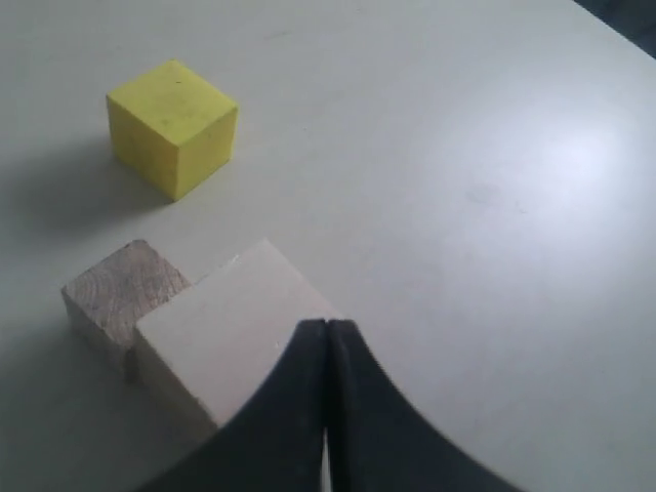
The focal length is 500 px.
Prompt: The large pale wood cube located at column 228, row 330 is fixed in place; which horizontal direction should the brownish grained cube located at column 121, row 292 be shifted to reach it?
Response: Right.

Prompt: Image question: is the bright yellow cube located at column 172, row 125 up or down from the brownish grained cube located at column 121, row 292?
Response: Up.

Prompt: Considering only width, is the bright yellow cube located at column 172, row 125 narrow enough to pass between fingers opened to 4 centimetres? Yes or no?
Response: No.

